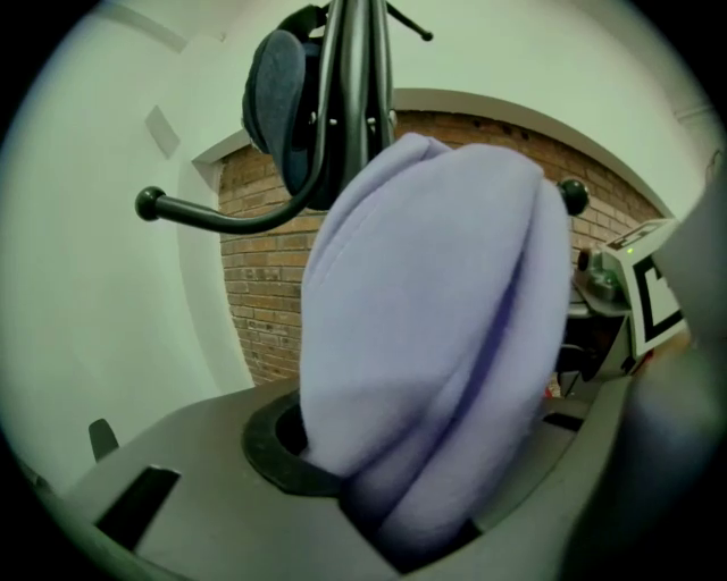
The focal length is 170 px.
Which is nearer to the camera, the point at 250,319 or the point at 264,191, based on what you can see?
the point at 264,191

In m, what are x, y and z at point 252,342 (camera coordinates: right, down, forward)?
(-0.542, 0.258, 0.719)

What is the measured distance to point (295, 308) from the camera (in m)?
0.619

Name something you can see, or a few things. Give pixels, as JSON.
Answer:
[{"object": "rack pole", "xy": [354, 80]}, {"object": "lilac cloth", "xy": [443, 342]}]

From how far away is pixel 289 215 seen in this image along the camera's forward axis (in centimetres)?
9.4

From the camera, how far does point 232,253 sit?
62.4cm

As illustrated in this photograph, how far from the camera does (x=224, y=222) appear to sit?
0.077m

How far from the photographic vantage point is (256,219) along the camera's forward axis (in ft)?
0.279

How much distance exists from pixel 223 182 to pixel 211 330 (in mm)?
672

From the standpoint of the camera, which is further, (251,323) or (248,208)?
(251,323)

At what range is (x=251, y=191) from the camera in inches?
21.43

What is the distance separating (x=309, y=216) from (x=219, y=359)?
782 millimetres

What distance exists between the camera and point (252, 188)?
1.775 ft

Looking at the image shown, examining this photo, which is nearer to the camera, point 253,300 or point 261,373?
point 253,300

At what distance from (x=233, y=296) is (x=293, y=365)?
423 mm

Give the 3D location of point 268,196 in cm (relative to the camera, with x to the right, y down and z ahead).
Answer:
(-35.6, -33.9, 53.8)

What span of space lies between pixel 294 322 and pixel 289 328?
4.3 centimetres

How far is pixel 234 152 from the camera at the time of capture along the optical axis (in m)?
0.511
